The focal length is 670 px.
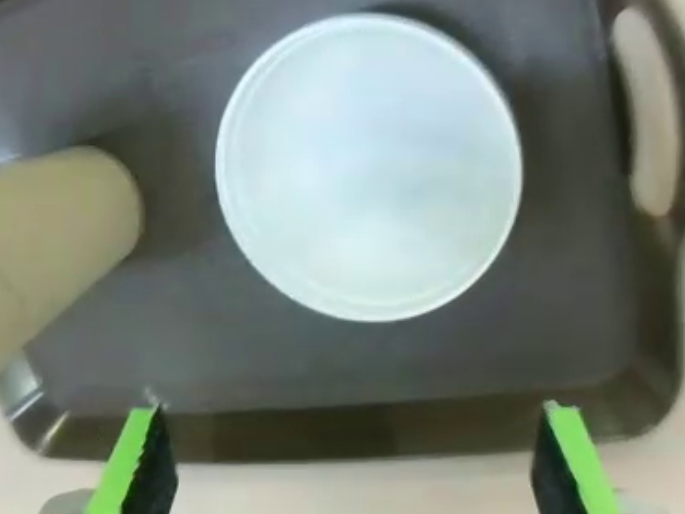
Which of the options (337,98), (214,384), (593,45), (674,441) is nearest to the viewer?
(593,45)

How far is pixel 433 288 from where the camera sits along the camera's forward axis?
0.844ft

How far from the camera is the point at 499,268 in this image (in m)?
0.296

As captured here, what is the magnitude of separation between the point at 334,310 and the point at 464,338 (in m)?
0.082

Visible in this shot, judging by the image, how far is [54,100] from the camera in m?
0.320

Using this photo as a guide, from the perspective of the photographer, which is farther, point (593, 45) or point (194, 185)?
point (194, 185)

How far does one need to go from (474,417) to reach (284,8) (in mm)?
210

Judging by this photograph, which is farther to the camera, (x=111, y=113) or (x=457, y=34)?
(x=111, y=113)

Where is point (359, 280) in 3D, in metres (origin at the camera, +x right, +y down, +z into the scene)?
(0.007, 0.010, 0.272)

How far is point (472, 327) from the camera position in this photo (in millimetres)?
310

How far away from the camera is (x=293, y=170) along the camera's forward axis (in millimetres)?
295

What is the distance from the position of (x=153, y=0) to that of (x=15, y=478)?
368 mm

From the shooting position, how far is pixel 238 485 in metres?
0.389

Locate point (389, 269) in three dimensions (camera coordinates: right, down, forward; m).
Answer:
(0.019, 0.005, 0.275)

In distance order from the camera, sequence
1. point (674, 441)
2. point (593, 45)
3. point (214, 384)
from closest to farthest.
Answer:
point (593, 45), point (674, 441), point (214, 384)

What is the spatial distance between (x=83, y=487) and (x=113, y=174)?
24.5cm

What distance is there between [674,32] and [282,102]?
0.164 metres

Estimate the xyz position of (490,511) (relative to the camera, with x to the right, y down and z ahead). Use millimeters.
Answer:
(83, 143, 352)

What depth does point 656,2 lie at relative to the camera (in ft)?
0.709

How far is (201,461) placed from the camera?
349mm

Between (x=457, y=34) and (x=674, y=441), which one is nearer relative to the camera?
(x=457, y=34)

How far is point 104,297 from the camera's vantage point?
0.356m

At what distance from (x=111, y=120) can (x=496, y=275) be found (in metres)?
0.202
